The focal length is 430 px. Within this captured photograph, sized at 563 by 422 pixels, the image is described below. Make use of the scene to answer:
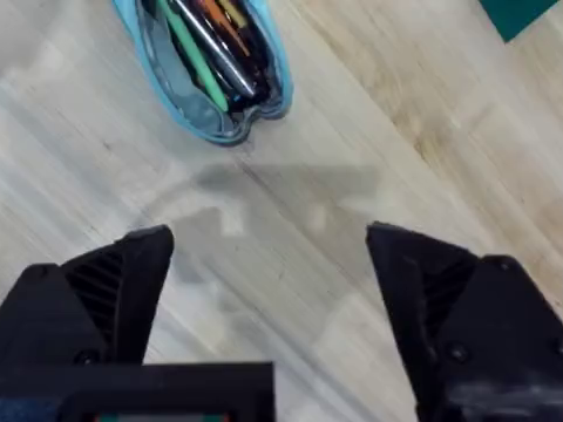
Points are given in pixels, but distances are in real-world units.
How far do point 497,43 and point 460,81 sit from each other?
0.170 ft

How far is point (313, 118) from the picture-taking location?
0.405 meters

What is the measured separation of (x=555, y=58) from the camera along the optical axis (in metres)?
0.433

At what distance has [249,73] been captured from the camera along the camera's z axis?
1.175 ft

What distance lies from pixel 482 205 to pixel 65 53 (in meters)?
0.421

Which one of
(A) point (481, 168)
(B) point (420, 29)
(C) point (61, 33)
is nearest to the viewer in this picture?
(C) point (61, 33)

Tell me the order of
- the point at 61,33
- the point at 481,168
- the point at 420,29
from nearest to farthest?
the point at 61,33, the point at 420,29, the point at 481,168

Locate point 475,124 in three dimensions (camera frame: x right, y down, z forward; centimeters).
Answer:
(19.2, -8.6, 43.0)

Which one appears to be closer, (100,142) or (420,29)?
(100,142)

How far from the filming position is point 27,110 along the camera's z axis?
36.6 centimetres

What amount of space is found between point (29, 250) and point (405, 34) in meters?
0.401

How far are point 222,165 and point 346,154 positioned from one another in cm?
12.0

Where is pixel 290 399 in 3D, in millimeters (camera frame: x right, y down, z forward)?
(9, 193, 442)

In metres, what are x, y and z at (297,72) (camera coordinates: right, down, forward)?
(0.014, -0.129, 0.396)

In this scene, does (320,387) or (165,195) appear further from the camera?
(320,387)

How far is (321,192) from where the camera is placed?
416mm

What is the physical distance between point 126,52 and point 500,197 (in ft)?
1.275

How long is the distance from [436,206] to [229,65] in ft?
0.808

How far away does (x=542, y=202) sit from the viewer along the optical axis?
45.3 cm

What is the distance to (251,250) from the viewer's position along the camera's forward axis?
1.358 ft

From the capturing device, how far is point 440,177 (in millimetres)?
432

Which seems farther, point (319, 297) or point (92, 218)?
point (319, 297)

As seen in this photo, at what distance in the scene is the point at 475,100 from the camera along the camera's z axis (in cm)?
42.7
